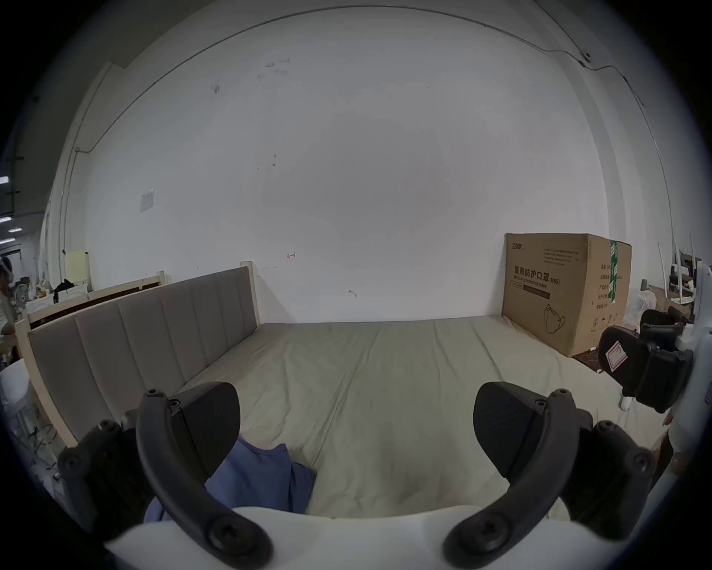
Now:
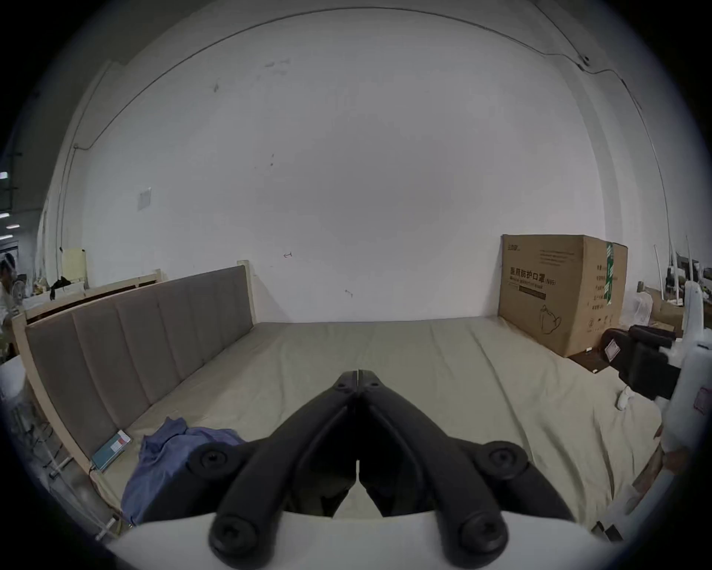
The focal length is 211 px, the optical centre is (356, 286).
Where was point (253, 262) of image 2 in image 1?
[256, 263]
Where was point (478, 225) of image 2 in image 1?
[482, 224]
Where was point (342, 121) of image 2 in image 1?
[344, 120]
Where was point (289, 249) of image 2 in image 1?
[292, 249]
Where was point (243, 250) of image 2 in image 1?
[245, 250]
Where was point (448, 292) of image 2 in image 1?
[452, 292]
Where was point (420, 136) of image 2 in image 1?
[422, 135]
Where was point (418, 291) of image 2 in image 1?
[422, 291]
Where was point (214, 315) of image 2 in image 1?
[218, 316]
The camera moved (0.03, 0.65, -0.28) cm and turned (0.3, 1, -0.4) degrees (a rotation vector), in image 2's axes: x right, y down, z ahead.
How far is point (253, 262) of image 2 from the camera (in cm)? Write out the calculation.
In image 1: (256, 263)
Lens distortion: too large to triangulate
Depth by eye: about 113.3 cm
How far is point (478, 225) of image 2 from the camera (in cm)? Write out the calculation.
In image 1: (482, 224)
Lens distortion: too large to triangulate
Depth by eye: about 103.7 cm
